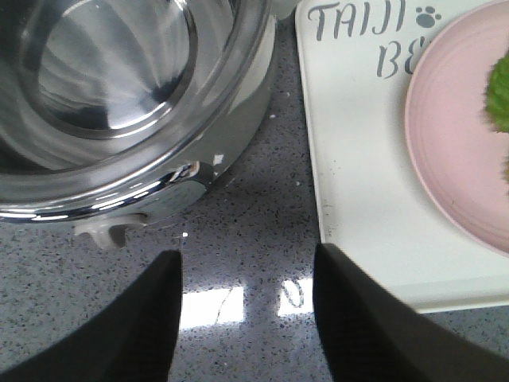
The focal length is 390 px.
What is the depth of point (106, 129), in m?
0.306
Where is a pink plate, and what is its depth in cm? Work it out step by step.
Pixel: (458, 155)
Opposite edges: (456, 20), (456, 224)
Apparent size = 224 - 20 = 204 px
Physical size ~ 16.5 cm
Depth = focal length * physical size / apparent size = 390 * 16.5 / 204 = 31.5 cm
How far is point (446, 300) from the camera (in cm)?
29.2
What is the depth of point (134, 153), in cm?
18.7
